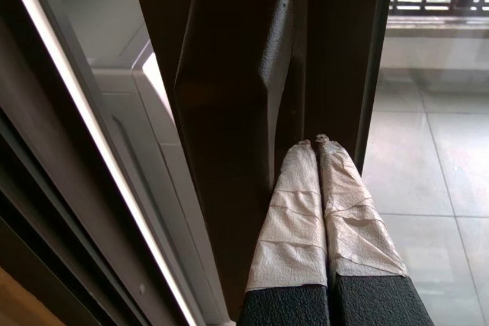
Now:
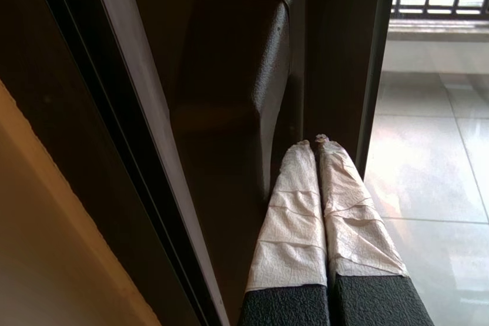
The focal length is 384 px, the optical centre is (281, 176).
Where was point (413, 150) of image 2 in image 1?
[382, 145]
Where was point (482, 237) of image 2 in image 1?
[445, 229]
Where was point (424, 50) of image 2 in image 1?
[394, 46]
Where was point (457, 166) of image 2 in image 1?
[425, 160]
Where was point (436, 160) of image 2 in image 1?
[405, 155]
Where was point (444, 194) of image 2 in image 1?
[411, 188]
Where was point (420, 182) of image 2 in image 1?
[388, 176]
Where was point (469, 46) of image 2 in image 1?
[438, 42]
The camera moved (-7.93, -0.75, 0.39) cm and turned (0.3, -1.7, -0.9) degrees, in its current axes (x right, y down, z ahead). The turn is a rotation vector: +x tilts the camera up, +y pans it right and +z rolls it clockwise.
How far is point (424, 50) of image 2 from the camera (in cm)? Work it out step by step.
In image 1: (394, 46)
Lens distortion: small
Corrected for the turn = (394, 46) rotated by (-0.3, 1.7, 0.9) degrees = (408, 49)
Parallax in x = 408 - 424 = -16 px
Pixels from centre = 408 - 281 = 127 px
Depth = (focal length * move right - pixels from centre * move ahead) / parallax = (384 * (-7.93) - 127 * 0.39) / (-16) = (-3045.12 - 49.53) / (-16) = -3094.65 / (-16) = 193.4 cm
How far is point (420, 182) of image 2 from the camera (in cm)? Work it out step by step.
In image 1: (388, 176)
Lens distortion: small
Corrected for the turn = (388, 176) rotated by (-0.3, 1.7, 0.9) degrees = (400, 180)
Parallax in x = 400 - 420 = -20 px
Pixels from centre = 400 - 281 = 119 px
Depth = (focal length * move right - pixels from centre * move ahead) / parallax = (384 * (-7.93) - 119 * 0.39) / (-20) = (-3045.12 - 46.41) / (-20) = -3091.53 / (-20) = 154.6 cm
